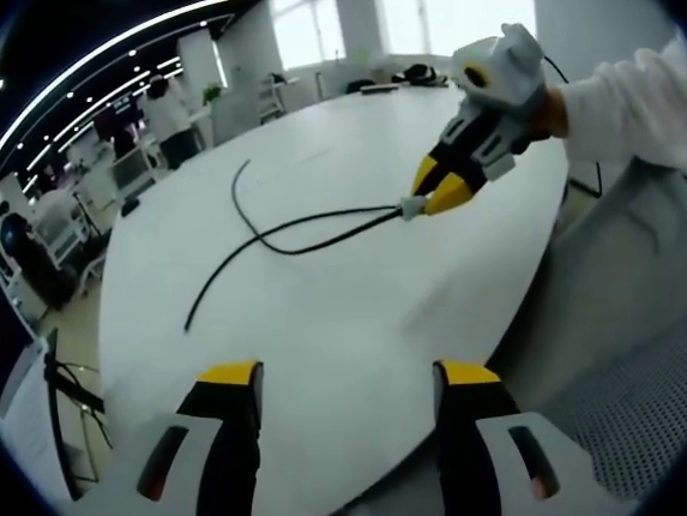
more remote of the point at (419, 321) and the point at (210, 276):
point at (210, 276)
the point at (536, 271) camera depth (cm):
27.5
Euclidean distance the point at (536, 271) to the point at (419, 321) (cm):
18.7
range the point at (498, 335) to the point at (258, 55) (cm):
529.4
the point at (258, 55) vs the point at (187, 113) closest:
point at (187, 113)
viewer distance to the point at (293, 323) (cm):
29.6
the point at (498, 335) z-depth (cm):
23.4
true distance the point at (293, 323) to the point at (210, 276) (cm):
18.4
